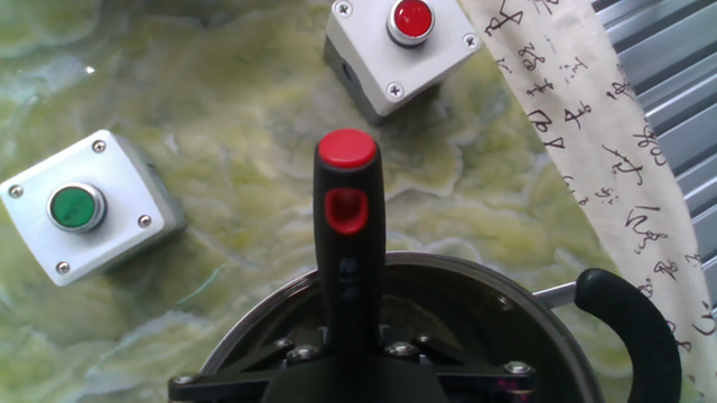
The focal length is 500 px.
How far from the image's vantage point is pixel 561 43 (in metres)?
0.428

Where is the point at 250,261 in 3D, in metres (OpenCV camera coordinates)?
(-0.084, 0.049, 0.383)

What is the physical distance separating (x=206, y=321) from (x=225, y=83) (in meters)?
0.179

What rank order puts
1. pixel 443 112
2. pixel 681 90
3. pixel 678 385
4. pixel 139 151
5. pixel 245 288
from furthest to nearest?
pixel 681 90 > pixel 443 112 > pixel 245 288 > pixel 139 151 > pixel 678 385

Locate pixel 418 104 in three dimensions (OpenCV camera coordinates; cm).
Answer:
(4.6, -7.4, 40.7)

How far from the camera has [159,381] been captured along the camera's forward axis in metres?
0.369

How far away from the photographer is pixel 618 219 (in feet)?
1.394

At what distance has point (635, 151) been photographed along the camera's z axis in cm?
42.1

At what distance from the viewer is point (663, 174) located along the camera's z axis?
1.370 feet

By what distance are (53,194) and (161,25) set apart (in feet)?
0.520

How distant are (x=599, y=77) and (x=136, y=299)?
16.02 inches

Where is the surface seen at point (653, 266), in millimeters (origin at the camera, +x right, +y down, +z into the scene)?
(247, 59, 430)

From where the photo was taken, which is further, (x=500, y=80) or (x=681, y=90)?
(x=681, y=90)

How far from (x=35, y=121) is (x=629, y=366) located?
50.0cm

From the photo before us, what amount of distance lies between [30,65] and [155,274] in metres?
0.175

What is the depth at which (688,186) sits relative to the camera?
445mm

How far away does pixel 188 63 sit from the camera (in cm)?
38.2

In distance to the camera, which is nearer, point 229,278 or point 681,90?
point 229,278

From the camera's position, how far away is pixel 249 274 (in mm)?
382

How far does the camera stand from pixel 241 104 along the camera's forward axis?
1.268 feet

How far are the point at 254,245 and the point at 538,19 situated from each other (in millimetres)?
292

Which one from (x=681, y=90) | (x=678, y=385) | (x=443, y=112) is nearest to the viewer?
(x=678, y=385)

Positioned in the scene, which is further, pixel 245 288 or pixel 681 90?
pixel 681 90
